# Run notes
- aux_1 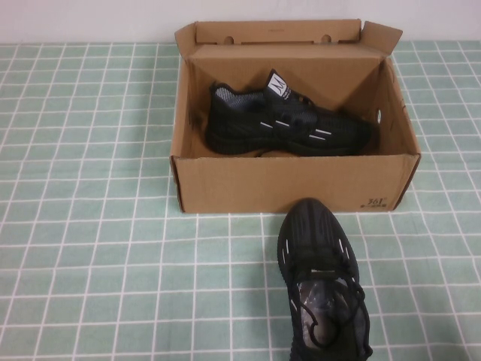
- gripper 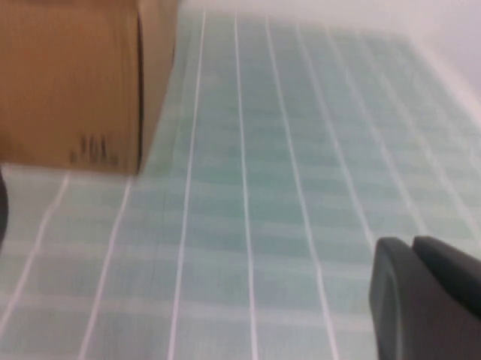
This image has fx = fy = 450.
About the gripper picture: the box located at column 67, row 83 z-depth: 0.33m
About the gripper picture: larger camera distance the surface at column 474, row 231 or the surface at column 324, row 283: The surface at column 474, row 231
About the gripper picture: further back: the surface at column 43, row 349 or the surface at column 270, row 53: The surface at column 270, row 53
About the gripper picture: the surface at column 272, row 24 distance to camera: 0.73m
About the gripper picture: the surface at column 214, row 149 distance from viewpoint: 0.43m
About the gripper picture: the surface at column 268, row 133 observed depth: 0.47m
